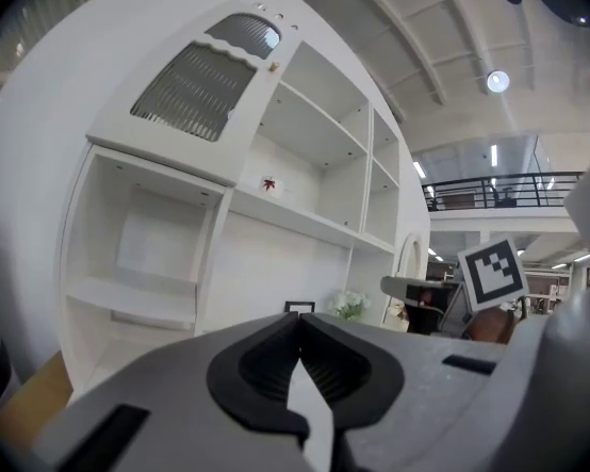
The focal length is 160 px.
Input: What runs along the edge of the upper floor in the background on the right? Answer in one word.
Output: Railing
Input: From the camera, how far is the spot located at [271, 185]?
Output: 44.1 centimetres
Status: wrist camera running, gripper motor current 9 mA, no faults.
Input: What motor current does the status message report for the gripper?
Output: 9 mA
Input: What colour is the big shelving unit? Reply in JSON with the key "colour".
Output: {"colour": "white"}
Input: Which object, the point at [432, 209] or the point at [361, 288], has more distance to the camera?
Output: the point at [432, 209]
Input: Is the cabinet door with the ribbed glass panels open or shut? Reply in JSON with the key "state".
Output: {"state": "shut"}
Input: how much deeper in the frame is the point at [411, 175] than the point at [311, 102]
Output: 114.1 centimetres
